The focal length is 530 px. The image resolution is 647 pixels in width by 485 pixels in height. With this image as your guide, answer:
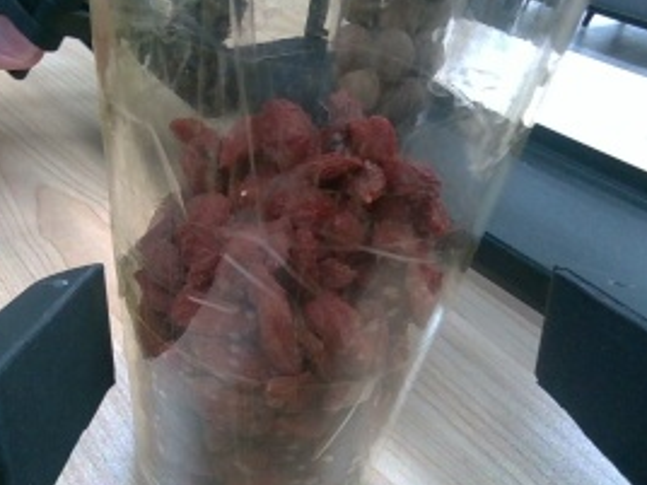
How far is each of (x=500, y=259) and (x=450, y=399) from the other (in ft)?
0.24

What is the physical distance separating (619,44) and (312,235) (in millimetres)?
3531

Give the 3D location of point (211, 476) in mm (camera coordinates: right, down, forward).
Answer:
(-24, 51, 110)

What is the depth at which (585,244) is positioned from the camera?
230 mm

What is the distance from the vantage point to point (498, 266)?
218 millimetres

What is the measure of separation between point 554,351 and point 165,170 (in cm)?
7.7

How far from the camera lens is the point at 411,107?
0.234 feet

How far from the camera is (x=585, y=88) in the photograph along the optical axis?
16.93 inches

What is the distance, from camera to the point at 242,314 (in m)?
0.09

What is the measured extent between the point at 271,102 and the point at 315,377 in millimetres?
49

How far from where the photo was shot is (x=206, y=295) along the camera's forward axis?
86 mm

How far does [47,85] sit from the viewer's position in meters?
0.30

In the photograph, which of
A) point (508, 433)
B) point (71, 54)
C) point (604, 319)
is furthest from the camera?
point (71, 54)

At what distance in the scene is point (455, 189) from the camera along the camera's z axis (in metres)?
0.08

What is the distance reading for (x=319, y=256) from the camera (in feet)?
0.26

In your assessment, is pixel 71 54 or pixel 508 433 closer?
pixel 508 433

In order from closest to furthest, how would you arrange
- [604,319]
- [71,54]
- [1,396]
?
[1,396] < [604,319] < [71,54]

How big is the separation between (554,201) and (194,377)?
0.21 meters

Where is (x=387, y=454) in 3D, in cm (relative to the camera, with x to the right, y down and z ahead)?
(1.8, 5.9, 14.7)

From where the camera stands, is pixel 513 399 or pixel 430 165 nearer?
pixel 430 165

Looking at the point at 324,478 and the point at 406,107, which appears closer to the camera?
the point at 406,107

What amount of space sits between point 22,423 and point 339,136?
5.6cm

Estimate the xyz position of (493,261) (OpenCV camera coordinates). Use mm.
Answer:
(68, 8, 219)
